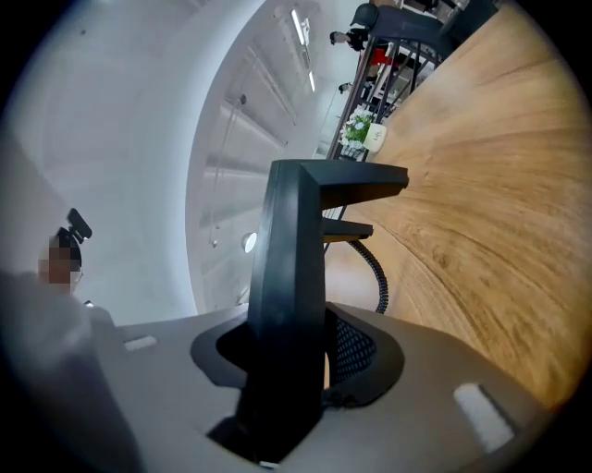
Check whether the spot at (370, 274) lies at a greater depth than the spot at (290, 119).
nope
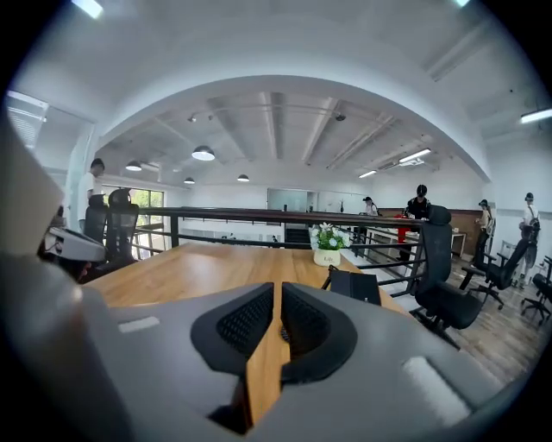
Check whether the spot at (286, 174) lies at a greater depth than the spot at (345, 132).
yep
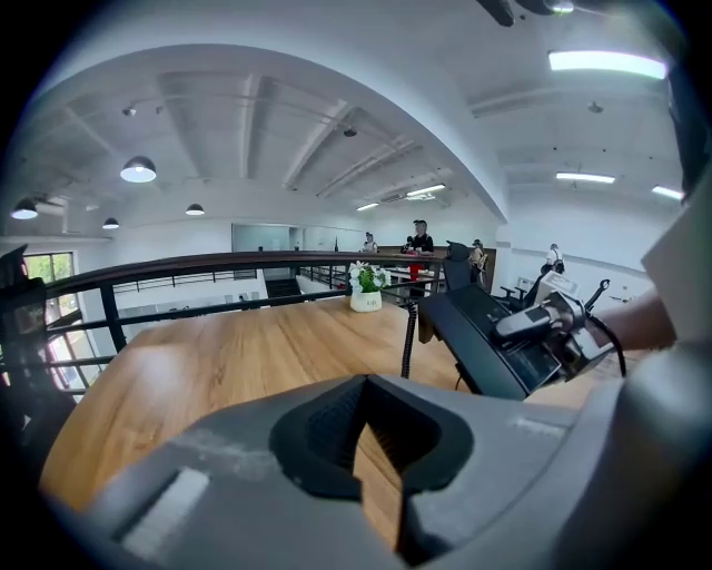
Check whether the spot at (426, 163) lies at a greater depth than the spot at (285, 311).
yep
